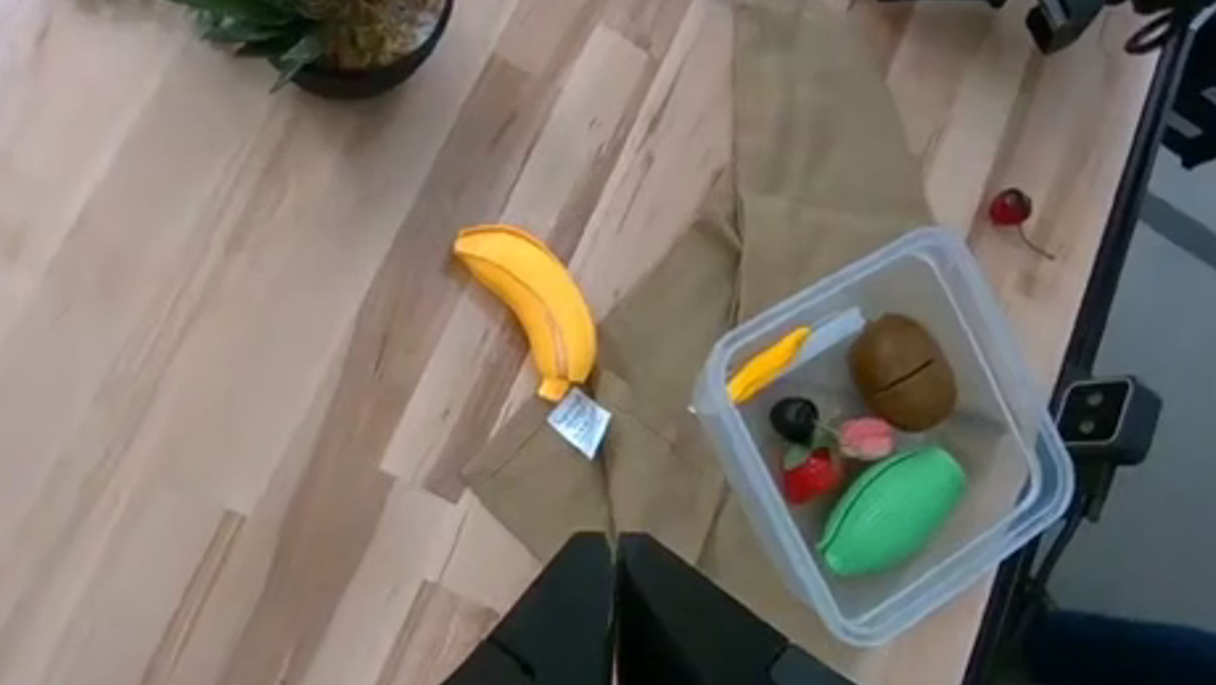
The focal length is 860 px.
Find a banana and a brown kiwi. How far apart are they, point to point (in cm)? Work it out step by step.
Banana: pixel (516, 265), depth ≈ 42.8 cm
Brown kiwi: pixel (897, 363), depth ≈ 46.2 cm
Difference across the image ≈ 21.0 cm
Depth difference = 46.2 - 42.8 = 3.4 cm
Total distance = sqrt(difference across the image^2 + depth difference^2) = sqrt(21.0^2 + 3.4^2) = 21.3 cm
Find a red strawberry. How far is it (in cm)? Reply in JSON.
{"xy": [815, 474], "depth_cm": 45.9}
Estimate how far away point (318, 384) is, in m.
0.425
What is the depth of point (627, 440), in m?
0.443
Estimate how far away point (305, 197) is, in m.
0.433
